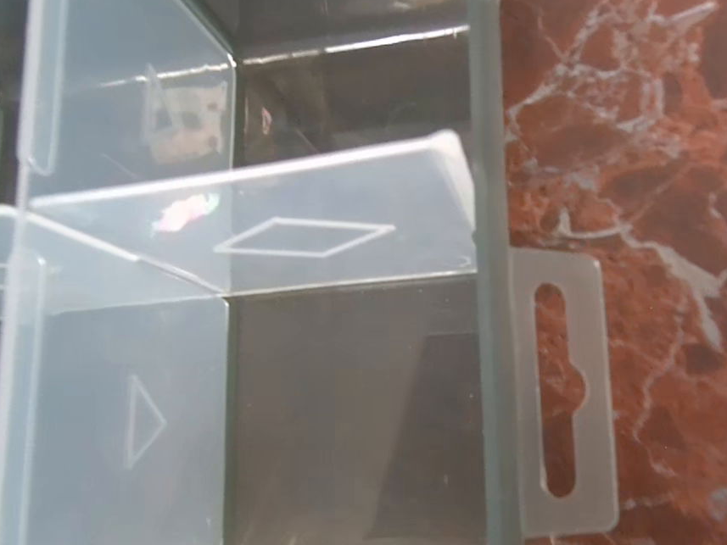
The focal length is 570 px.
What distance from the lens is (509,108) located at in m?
0.162

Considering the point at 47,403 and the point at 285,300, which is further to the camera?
the point at 285,300

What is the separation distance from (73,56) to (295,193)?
0.057 meters

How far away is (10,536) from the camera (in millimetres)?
118

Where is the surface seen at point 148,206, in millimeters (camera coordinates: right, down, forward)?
(-40, -11, 131)

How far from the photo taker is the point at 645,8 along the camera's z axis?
0.506 ft

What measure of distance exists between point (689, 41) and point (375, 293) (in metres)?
0.105

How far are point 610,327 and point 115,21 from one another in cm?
13.3

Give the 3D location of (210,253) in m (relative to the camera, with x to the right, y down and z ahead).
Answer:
(-0.033, -0.003, 0.149)

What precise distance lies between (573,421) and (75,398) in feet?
0.357

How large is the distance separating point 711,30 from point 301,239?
118mm

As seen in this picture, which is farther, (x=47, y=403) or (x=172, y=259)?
(x=172, y=259)

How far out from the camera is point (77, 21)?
0.148m

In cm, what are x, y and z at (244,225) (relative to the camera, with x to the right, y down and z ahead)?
(-2.4, -0.8, 13.9)

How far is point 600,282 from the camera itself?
0.139m

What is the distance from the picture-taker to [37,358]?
0.128 metres

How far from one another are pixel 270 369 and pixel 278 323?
12 mm

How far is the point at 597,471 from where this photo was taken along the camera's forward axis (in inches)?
5.02

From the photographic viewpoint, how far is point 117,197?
129 millimetres

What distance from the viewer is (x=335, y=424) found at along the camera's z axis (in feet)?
0.515
